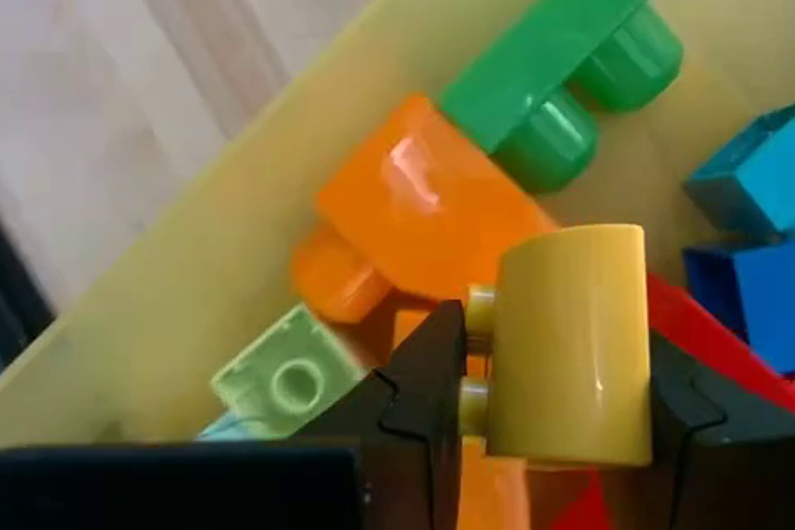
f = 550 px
Prompt: Tell me the width of the yellow block at pixel (573,340) in the real world. Reply in plain English.
Response: The real width of the yellow block at pixel (573,340) is roughly 0.023 m.

Prompt: Estimate depth: the pale green block at pixel (288,376). Reply in plain English.
Response: The pale green block at pixel (288,376) appears at a camera distance of 0.139 m.

Prompt: Please determine how far apart the pale green block at pixel (288,376) and the yellow block at pixel (573,340) are. Reply in plain English.
Response: The distance separating the pale green block at pixel (288,376) and the yellow block at pixel (573,340) is roughly 0.093 m.

Prompt: checking depth order, the orange block at pixel (405,207) or the yellow block at pixel (573,340) nearer the camera? Reply in plain English.
Response: Of the orange block at pixel (405,207) and the yellow block at pixel (573,340), nearest the camera position is the yellow block.

